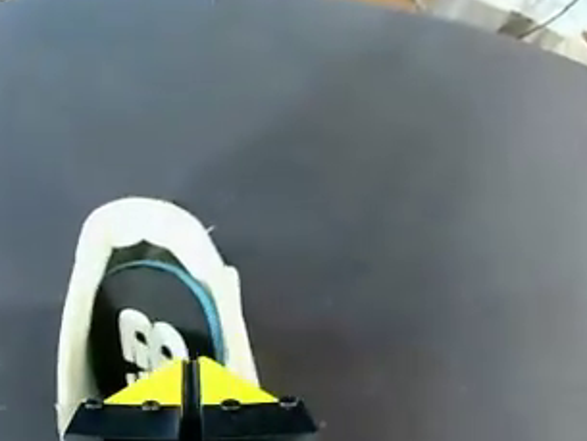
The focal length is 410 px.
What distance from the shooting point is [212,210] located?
26.5 centimetres

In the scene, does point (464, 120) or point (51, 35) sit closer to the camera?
point (51, 35)

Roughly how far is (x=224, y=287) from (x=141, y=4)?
302mm

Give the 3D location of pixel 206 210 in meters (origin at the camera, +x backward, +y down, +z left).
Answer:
(-0.264, -0.006, 0.057)

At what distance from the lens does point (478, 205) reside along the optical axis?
33.2cm

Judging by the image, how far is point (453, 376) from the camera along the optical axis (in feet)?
0.883

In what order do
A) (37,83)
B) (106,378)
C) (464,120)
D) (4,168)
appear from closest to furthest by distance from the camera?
(106,378) → (4,168) → (37,83) → (464,120)

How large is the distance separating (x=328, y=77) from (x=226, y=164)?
0.128 meters

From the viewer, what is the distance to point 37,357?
0.200 meters

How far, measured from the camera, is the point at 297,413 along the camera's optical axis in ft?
0.277

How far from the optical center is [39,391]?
0.193m

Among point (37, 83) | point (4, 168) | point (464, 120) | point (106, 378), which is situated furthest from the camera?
point (464, 120)

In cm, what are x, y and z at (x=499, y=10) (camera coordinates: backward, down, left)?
(-68.0, -40.7, -45.0)

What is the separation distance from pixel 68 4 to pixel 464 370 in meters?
0.461

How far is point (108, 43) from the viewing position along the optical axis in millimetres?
295

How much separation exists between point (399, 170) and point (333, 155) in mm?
57

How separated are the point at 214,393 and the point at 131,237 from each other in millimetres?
70

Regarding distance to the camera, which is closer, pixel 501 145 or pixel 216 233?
pixel 216 233

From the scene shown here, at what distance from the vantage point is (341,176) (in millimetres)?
302

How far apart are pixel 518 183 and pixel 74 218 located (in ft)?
1.274

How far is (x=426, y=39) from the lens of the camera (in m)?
0.402

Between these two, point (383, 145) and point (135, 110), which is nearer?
point (135, 110)

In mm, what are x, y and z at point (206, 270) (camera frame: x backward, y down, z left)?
(-146, 19, 31)
